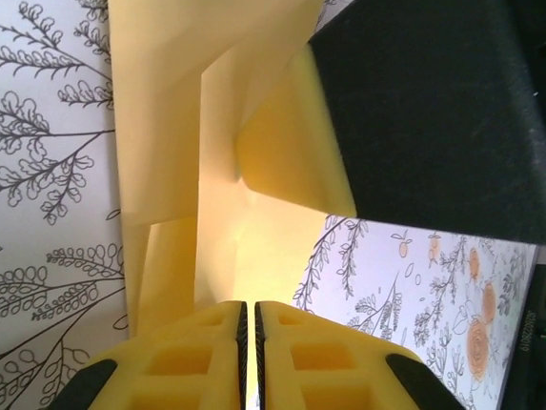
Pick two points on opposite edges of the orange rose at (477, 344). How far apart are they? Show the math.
True span ≈ 3.8 cm
Edge pixels: (477, 319), (477, 379)
Apparent span = 379 − 319 = 60 px
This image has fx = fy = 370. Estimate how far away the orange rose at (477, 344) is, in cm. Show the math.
Distance from the camera = focal length × true span ÷ apparent span = 370 × 3.8 ÷ 60 = 23.4 cm
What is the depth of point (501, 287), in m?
0.299
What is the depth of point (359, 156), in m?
0.070
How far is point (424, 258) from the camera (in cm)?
21.1
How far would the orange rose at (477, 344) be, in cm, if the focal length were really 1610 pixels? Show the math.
Distance from the camera = focal length × true span ÷ apparent span = 1610 × 3.8 ÷ 60 = 102.0 cm
